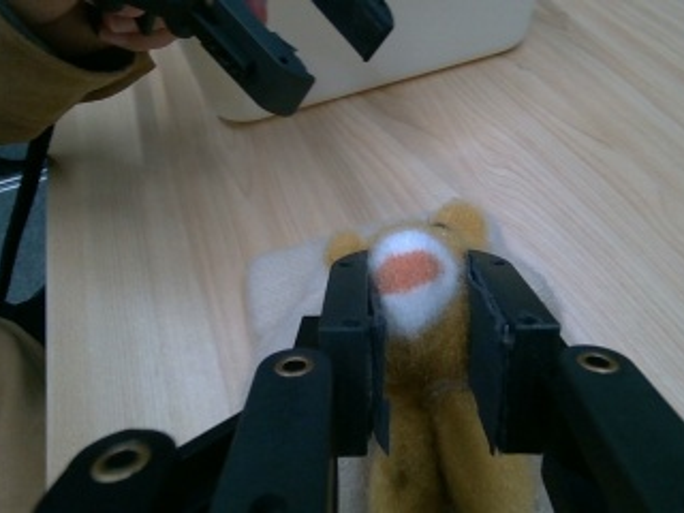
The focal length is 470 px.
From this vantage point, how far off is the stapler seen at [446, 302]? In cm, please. I don't see a stapler.
Distance of the spot at pixel [82, 45] from the lens? In cm, please. About 25.6 cm
At which pixel can you see a white plastic bin, and how far away, in cm? [439, 33], 32.3 cm
